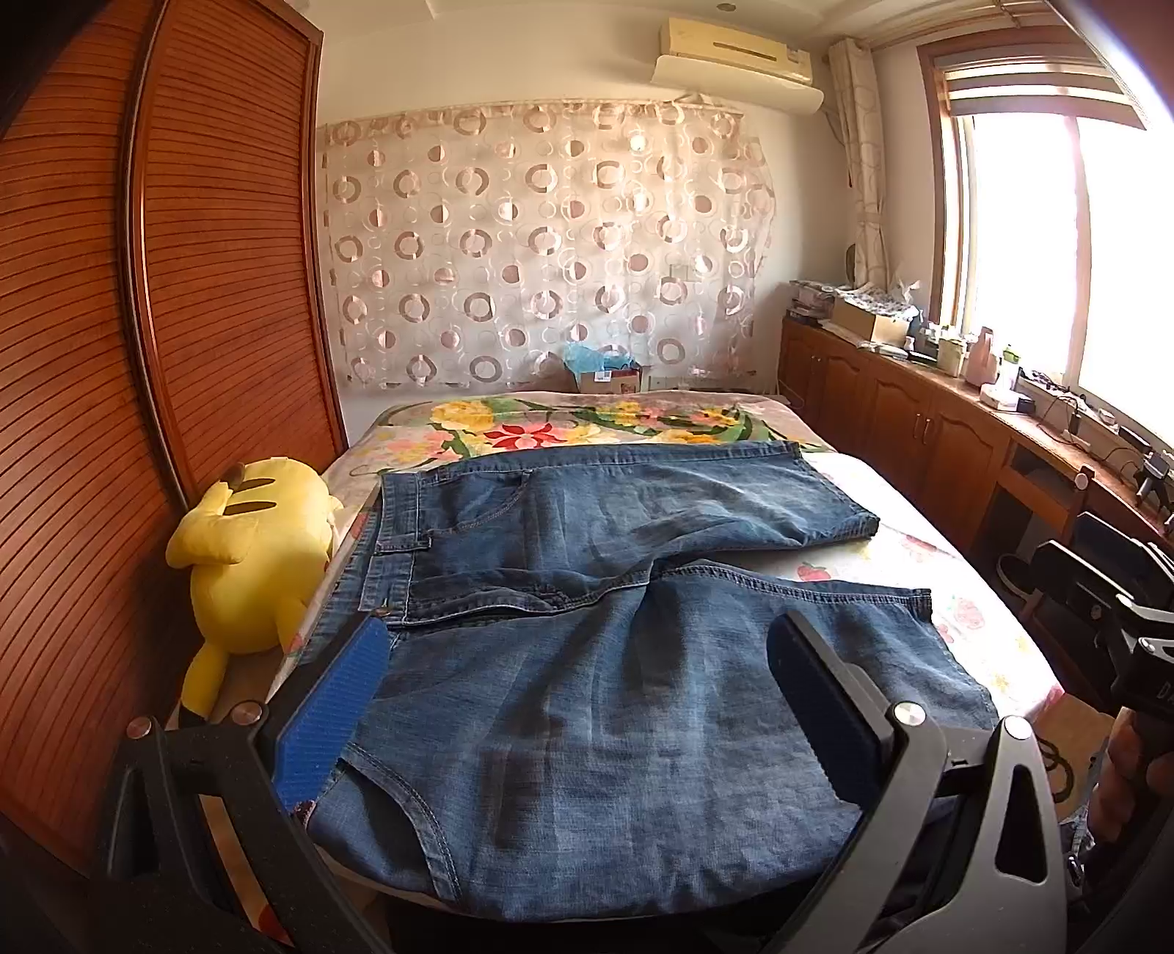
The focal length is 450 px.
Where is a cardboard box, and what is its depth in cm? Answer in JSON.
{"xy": [593, 382], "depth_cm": 197.4}
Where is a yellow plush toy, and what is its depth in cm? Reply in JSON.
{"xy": [254, 544], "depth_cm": 49.0}
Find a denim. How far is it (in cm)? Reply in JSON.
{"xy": [580, 737], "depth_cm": 21.8}
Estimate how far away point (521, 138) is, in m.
1.575
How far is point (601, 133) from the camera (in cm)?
159.3
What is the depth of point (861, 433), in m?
1.605
